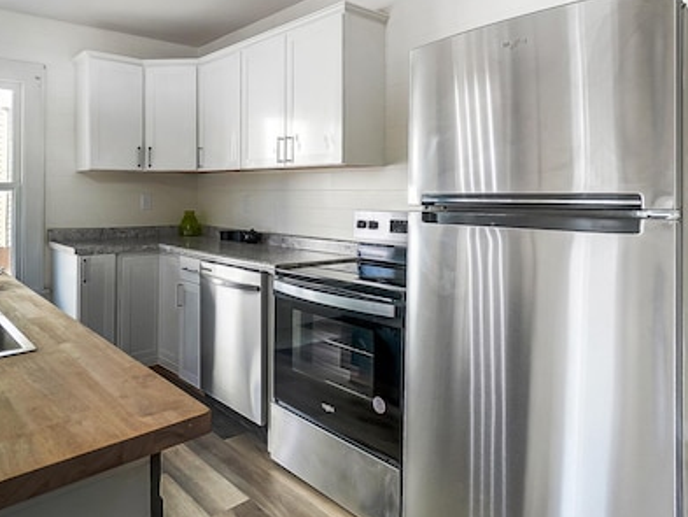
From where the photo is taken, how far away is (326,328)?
2194 millimetres

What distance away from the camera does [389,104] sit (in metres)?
2.74

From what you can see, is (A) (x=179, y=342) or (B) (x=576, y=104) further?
(A) (x=179, y=342)

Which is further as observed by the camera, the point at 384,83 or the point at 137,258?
the point at 137,258

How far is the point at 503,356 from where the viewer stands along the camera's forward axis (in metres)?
1.49

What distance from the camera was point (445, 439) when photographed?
1.66 m

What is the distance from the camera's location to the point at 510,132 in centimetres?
144

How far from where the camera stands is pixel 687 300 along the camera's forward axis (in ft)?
4.33

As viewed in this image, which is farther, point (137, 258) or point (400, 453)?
point (137, 258)

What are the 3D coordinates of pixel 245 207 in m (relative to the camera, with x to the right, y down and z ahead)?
(-0.75, -0.39, 3.78)

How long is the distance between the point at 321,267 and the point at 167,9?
2.20 metres

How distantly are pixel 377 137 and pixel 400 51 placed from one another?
18.4 inches

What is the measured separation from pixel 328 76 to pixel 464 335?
1609 mm

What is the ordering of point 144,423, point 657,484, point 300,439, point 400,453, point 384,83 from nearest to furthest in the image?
point 144,423 < point 657,484 < point 400,453 < point 300,439 < point 384,83

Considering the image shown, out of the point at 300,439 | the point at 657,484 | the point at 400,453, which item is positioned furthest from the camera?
the point at 300,439

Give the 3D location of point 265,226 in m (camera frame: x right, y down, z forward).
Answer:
(-0.58, -0.23, 3.60)

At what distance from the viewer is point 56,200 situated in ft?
11.6

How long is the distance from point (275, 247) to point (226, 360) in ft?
2.87

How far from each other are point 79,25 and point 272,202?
1.97m

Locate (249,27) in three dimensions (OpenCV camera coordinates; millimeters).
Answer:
(-708, -1719, 3600)

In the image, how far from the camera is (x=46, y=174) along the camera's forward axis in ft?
11.3

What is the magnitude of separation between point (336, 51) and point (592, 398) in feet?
6.39

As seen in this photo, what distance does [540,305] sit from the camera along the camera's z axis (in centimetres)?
141
